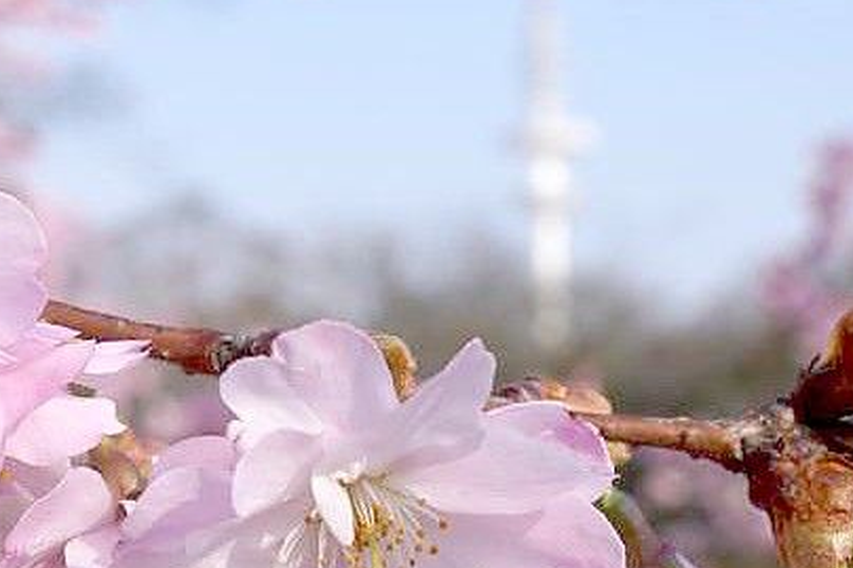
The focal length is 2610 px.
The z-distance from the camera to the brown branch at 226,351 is twenty-one centimetres.
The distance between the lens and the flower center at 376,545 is twenty-one centimetres.
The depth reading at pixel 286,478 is twenty centimetres.
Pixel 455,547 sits twenty-one centimetres from the camera.
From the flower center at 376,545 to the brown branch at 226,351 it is two centimetres.
